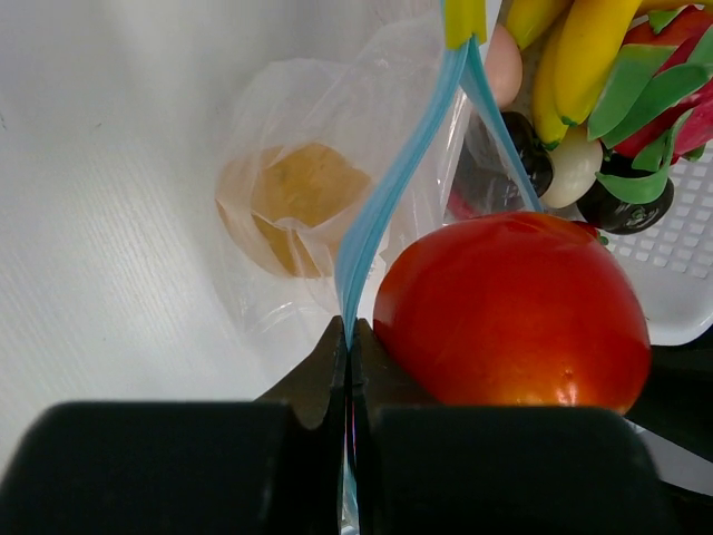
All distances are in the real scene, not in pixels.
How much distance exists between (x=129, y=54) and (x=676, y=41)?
31.5 centimetres

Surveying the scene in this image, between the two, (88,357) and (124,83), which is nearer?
(124,83)

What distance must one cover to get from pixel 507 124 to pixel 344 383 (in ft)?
0.783

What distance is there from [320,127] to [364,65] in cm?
5.0

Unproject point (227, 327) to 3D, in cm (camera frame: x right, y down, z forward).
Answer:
(-9.5, 4.0, 31.6)

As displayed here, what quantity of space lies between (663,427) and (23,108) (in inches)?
13.13

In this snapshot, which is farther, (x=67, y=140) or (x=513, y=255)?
(x=67, y=140)

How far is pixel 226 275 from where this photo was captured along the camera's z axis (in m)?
0.304

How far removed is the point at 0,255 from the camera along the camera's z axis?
25.6cm

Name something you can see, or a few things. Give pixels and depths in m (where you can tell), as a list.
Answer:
- zip-top bag (290, 146)
- tomato (513, 312): 0.102 m

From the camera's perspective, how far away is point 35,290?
26.8 centimetres

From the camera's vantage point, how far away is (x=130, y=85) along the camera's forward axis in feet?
0.817

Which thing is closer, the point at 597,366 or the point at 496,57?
the point at 597,366

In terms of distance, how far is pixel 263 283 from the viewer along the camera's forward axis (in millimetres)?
314

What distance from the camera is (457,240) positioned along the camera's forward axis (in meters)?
0.118

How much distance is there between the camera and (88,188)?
0.259 meters

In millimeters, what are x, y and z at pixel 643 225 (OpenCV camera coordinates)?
(219, -35, 331)

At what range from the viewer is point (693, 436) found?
5.44 inches
